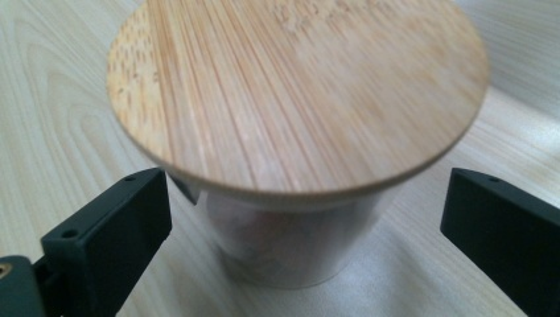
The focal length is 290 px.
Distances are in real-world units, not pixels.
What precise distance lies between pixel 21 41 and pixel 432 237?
17.8 cm

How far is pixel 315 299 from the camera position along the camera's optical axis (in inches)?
2.60

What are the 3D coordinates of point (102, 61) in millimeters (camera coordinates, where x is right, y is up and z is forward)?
(-74, 40, 119)

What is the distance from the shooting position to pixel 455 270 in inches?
2.70

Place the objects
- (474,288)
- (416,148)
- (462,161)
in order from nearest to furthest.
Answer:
1. (416,148)
2. (474,288)
3. (462,161)

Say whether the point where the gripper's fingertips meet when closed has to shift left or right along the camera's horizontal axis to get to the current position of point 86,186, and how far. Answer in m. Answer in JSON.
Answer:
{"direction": "left", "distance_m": 0.067}

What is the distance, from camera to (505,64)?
0.111m

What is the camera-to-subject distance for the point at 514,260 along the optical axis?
0.040 metres

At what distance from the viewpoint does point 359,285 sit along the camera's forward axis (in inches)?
2.65

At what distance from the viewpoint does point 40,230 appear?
0.079m

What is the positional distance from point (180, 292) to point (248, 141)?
0.053 meters

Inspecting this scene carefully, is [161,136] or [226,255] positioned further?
[226,255]

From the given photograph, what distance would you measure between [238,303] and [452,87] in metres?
0.061

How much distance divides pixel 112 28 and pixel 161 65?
121 millimetres

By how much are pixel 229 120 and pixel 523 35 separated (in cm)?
14.9

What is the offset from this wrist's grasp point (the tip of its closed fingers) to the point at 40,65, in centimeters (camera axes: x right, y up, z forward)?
(-10.8, 4.5, 0.5)

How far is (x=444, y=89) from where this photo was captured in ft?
0.121

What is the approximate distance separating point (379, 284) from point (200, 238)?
46mm

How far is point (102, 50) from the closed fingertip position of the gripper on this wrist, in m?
0.100

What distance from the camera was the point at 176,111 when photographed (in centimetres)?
3.5

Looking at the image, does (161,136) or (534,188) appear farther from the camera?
(534,188)

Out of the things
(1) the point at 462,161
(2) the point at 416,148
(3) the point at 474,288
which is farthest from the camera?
(1) the point at 462,161

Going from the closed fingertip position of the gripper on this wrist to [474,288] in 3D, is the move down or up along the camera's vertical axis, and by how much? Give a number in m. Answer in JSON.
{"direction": "down", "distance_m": 0.024}

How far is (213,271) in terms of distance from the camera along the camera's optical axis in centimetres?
7.0

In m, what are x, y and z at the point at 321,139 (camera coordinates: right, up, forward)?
(0.005, 0.002, 0.033)

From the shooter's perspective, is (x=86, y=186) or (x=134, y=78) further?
(x=86, y=186)

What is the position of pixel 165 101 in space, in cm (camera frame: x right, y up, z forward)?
(-1.4, 0.7, 3.6)
